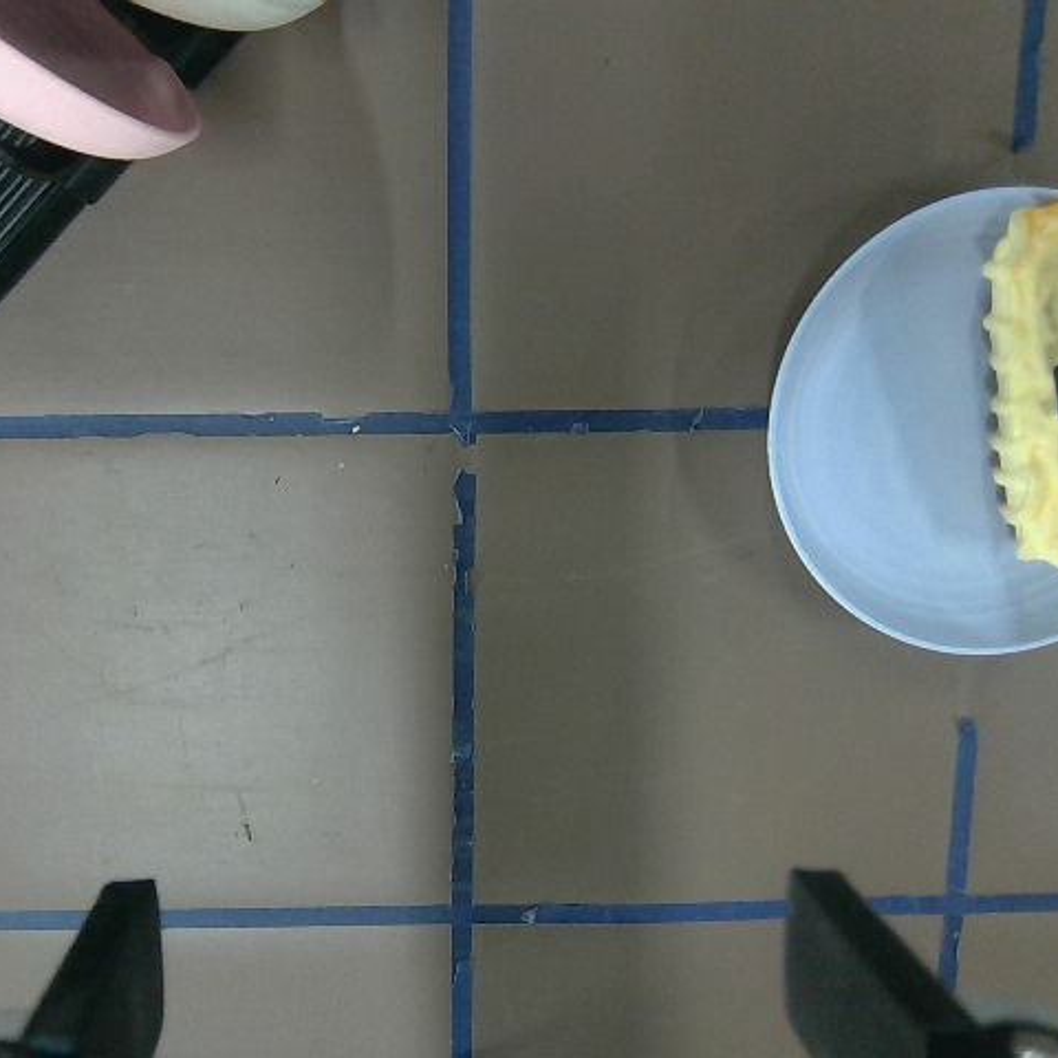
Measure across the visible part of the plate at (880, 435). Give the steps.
Physical size: about 19.0 cm
Edges: (913, 215), (931, 649)
Size in pixels = sqrt((931 - 913)^2 + (649 - 215)^2) = 434 px
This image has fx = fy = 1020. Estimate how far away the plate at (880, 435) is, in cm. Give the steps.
Distance from the camera = focal length * physical size / size in pixels = 1020 * 19.0 / 434 = 44.7 cm
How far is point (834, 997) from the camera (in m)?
0.130
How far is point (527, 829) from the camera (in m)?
0.497
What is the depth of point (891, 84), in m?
0.437
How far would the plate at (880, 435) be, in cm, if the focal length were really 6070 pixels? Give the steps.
Distance from the camera = focal length * physical size / size in pixels = 6070 * 19.0 / 434 = 265.7 cm
